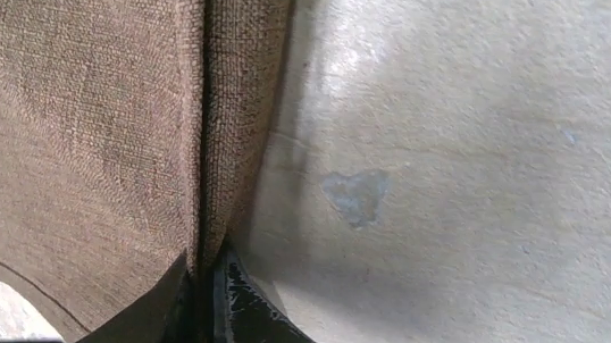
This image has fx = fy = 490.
how far is the hand from the cloth near (36, 38) at the finger tips
Use centimeters.
My estimate: 8.7cm.
